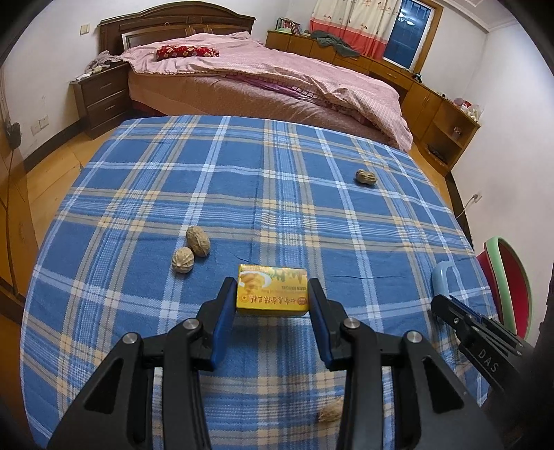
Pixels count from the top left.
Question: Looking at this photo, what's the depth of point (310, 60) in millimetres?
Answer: 1526

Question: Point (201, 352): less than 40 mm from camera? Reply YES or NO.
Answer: NO

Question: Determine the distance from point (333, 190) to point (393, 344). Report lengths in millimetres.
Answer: 187

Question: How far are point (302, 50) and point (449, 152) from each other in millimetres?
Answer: 2450

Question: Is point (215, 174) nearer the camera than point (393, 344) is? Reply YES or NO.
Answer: NO

